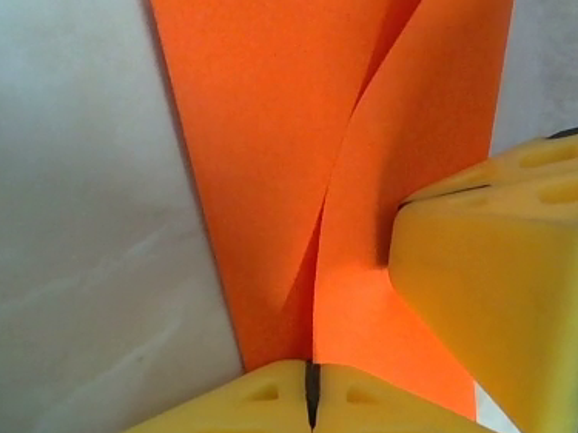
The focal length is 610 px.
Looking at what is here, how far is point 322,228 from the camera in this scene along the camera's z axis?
0.311 ft

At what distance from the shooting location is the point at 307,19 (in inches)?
3.40

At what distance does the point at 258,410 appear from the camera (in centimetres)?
7.7

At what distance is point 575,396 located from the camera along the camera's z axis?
7.9 centimetres

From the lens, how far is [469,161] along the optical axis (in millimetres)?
118

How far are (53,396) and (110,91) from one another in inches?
1.42

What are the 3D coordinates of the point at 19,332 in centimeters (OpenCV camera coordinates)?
(-3.0, 1.3, 6.8)

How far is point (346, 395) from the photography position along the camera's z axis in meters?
0.083

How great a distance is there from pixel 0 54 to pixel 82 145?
0.013m

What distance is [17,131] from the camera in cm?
6.4

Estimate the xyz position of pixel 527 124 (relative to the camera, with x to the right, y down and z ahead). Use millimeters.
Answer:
(54, -21, 135)

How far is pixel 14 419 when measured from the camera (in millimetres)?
70

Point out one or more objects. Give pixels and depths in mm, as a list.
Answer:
- paper (275, 108): 85 mm

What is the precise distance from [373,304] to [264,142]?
0.123ft

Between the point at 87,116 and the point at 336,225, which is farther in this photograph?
the point at 336,225

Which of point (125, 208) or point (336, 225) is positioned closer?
point (125, 208)

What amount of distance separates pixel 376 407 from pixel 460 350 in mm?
22
